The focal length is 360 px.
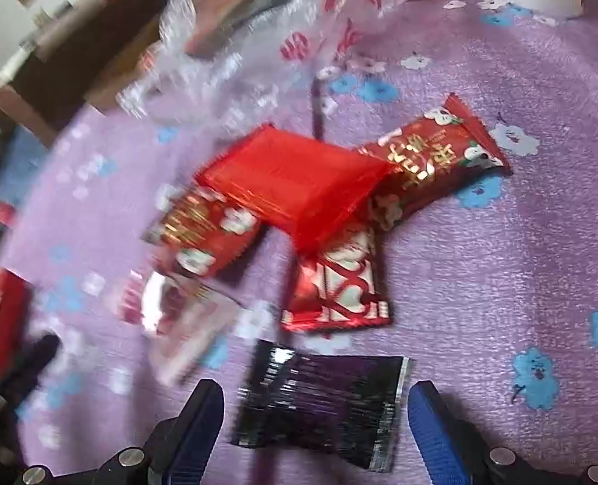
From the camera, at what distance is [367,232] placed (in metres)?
0.154

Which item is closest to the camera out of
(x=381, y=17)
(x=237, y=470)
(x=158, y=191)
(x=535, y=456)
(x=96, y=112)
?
(x=535, y=456)

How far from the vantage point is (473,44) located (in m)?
0.206

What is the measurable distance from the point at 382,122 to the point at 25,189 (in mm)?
2071

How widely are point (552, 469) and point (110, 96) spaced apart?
0.503 metres

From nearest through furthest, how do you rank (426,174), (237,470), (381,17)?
(237,470)
(426,174)
(381,17)

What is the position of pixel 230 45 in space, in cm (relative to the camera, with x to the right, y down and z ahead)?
(-5.3, -15.4, 24.5)

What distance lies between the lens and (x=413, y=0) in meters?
0.267

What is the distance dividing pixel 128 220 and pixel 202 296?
0.121m

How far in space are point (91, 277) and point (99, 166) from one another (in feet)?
0.471

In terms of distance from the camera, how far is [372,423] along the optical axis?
0.396 ft

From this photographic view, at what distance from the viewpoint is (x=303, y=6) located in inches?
8.97

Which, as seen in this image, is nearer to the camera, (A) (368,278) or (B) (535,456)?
(B) (535,456)

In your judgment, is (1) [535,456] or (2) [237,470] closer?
(1) [535,456]

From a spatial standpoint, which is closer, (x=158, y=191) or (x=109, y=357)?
(x=109, y=357)

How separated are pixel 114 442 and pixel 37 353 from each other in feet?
0.233

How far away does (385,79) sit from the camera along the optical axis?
0.213 m

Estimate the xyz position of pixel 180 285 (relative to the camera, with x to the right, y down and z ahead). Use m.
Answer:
(-0.058, 0.020, 0.168)

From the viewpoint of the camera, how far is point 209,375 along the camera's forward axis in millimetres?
158

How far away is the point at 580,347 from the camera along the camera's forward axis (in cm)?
10.2

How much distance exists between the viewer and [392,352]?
0.437 ft

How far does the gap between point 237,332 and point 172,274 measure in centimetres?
4.6

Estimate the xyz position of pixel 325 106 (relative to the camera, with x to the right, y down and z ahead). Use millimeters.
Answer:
(16, -88, 220)
